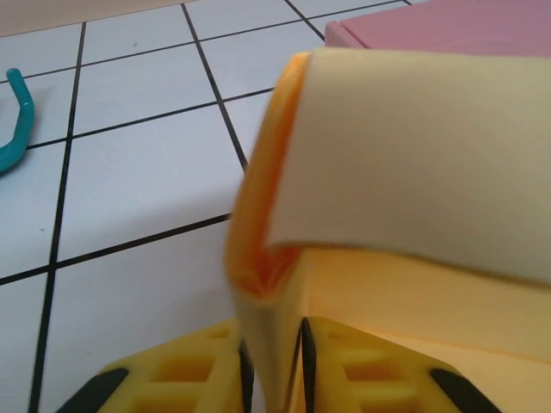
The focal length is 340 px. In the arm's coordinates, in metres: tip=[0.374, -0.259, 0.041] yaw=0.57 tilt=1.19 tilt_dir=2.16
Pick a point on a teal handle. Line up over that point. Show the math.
Teal handle: pixel (12, 151)
Going straight down, the gripper lands at: (283, 370)
Gap right in the image ≈ -0.158 m
Gap up in the image ≈ 0.122 m
Image right, in the arm's axes = (cos(yaw), sin(yaw)) = (cos(0.57), sin(0.57)) = (0.842, 0.540)
Image up, in the arm's axes = (-sin(yaw), cos(yaw)) = (-0.540, 0.842)
Move = gap right × image right + gap up × image up = -0.158 × (0.842, 0.540) + 0.122 × (-0.540, 0.842) = (-0.199, 0.017) m
Target = tip + move = (0.374, -0.259) + (-0.199, 0.017) = (0.175, -0.242) m
Distance to move = √((-0.199)² + 0.017²) = 0.200 m
Already lined up (within 0.02 m)? 0.200 ≥ 0.02, so no
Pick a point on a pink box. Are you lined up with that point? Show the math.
Pink box: pixel (502, 27)
Going straight down, the gripper lands at: (283, 370)
Gap right in the image ≈ 0.122 m
Gap up in the image ≈ 0.157 m
Image right, in the arm's axes = (cos(yaw), sin(yaw)) = (cos(0.57), sin(0.57)) = (0.842, 0.540)
Image up, in the arm's axes = (-sin(yaw), cos(yaw)) = (-0.540, 0.842)
Move = gap right × image right + gap up × image up = 0.122 × (0.842, 0.540) + 0.157 × (-0.540, 0.842) = (0.018, 0.198) m
Target = tip + move = (0.374, -0.259) + (0.018, 0.198) = (0.392, -0.061) m
Distance to move = √(0.018² + 0.198²) = 0.199 m
Lined up (within 0.02 m)? 0.199 ≥ 0.02, so no
